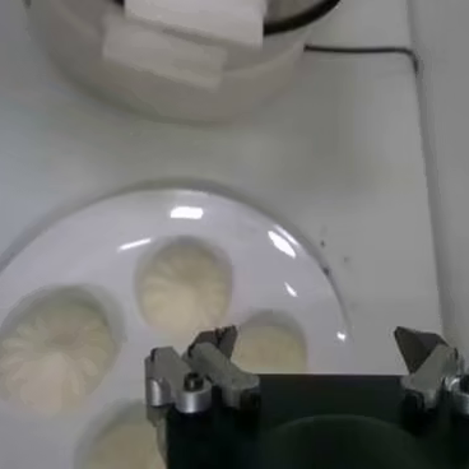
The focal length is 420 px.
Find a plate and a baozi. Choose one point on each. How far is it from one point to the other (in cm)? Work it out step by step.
Plate: at (306, 275), depth ≈ 41.5 cm
Baozi: at (185, 283), depth ≈ 37.6 cm
Difference across the image ≈ 10.9 cm
Depth difference = 41.5 - 37.6 = 3.9 cm
Total distance = √(difference across the image² + depth difference²) = √(10.9² + 3.9²) = 11.6 cm
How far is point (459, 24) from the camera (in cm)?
49.6
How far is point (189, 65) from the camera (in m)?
0.30
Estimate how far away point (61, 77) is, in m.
0.39
